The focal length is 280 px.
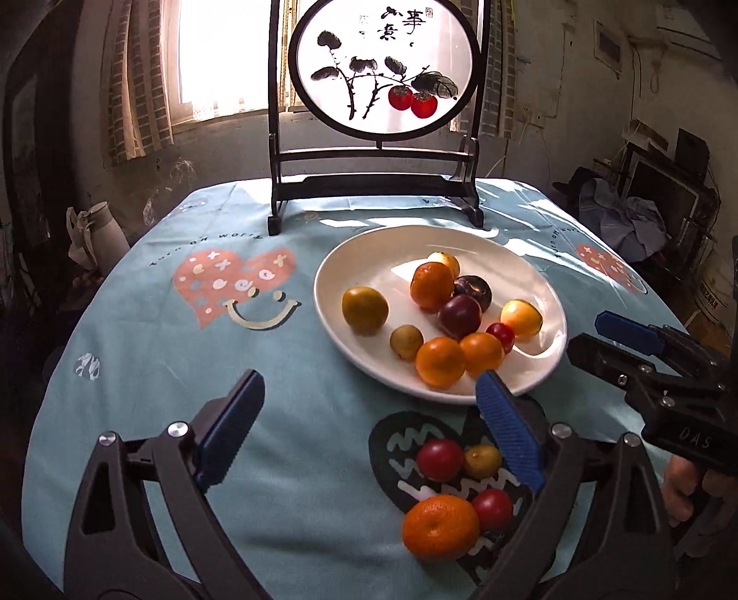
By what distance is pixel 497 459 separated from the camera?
15.2 centimetres

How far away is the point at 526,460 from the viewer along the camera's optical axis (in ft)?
0.21

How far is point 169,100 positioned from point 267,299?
1043 mm

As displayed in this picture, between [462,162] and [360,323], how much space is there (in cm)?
40.1

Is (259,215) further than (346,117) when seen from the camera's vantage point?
Yes

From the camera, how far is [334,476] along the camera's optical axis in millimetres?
159

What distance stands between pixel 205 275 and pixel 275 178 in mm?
197

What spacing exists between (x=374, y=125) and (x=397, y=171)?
2.307 ft

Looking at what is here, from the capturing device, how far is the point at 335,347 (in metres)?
0.24

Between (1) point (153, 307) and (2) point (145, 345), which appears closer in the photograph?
(2) point (145, 345)

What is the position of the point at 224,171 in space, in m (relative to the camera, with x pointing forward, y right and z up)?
(0.931, -0.564, 0.471)

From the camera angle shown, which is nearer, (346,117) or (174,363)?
(174,363)

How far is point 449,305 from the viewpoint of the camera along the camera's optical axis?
0.24m

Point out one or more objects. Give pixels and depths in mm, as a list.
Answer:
- yellow-green fruit (364, 308): 235 mm
- dark plum (460, 316): 237 mm
- desk (138, 323): 229 mm
- large tangerine (440, 526): 109 mm

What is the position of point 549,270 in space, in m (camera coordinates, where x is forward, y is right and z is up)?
(0.344, 0.257, 0.032)

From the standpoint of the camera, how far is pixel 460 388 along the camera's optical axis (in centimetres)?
20.3

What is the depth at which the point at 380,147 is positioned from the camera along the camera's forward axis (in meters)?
0.43

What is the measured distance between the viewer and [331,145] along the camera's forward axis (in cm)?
96.6
